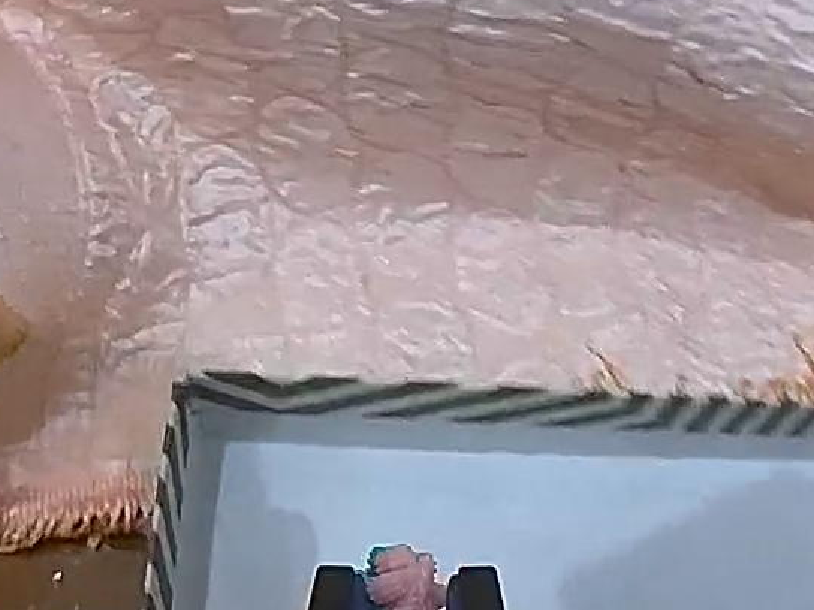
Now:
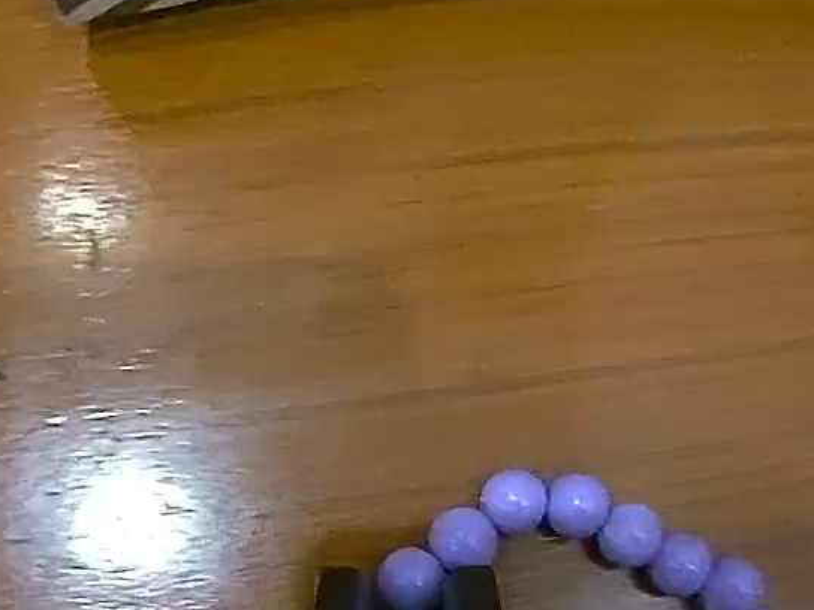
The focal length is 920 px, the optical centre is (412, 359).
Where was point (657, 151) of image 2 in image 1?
out of view
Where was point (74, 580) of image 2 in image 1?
out of view
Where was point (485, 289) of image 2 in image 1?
out of view
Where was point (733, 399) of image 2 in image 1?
out of view
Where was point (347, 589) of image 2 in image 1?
on the gripper
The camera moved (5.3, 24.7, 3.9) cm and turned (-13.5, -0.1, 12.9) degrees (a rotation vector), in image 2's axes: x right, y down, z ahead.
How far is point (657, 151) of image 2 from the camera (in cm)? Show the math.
Match in image 1: out of view, so can't triangulate
Depth by eye ~ 15.3 cm
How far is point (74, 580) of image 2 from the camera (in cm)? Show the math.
Match in image 1: out of view, so can't triangulate
Depth by eye ~ 12.8 cm
